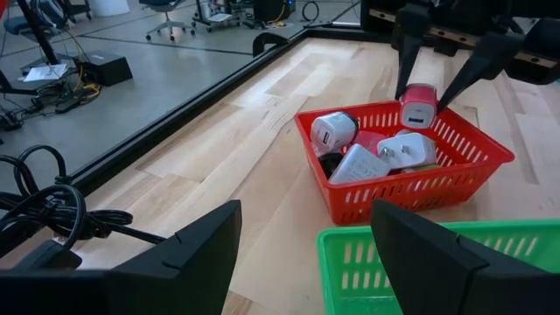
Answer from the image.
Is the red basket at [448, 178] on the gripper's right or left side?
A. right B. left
A.
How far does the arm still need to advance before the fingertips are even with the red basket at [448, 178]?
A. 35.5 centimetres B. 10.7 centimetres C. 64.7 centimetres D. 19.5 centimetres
B.
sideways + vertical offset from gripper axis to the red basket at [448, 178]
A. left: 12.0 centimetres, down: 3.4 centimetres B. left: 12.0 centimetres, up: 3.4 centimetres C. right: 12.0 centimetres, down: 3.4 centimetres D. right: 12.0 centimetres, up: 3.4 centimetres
C.
